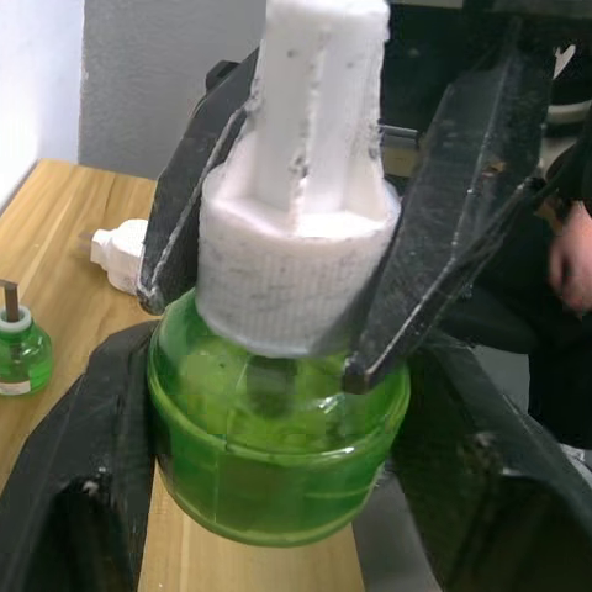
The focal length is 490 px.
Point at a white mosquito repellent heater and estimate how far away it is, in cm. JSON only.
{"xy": [125, 250], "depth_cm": 39.2}
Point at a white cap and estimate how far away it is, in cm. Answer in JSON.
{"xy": [307, 123], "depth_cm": 5.3}
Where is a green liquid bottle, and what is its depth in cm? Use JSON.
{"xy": [276, 432], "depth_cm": 6.3}
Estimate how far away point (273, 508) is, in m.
0.068
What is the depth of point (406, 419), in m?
0.073
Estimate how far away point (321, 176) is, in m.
0.055
